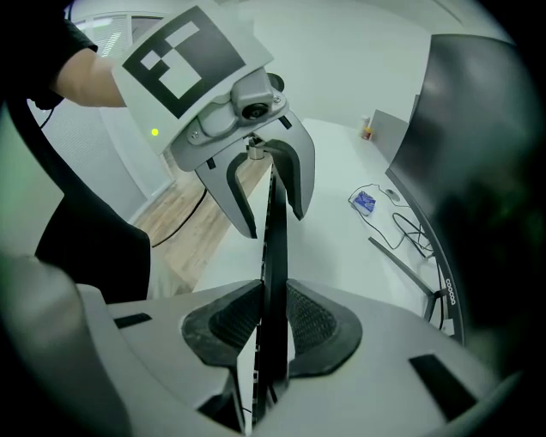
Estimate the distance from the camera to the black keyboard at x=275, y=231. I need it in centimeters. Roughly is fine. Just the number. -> 14
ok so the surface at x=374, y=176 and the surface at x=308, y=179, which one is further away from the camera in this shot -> surface at x=374, y=176
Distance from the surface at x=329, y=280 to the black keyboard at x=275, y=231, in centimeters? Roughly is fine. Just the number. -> 17
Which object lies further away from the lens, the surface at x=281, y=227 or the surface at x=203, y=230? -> surface at x=203, y=230
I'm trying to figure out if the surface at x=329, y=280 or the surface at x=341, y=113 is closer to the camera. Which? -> surface at x=329, y=280
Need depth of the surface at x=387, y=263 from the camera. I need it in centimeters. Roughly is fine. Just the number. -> 23
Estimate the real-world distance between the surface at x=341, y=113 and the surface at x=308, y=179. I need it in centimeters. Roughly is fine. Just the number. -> 201
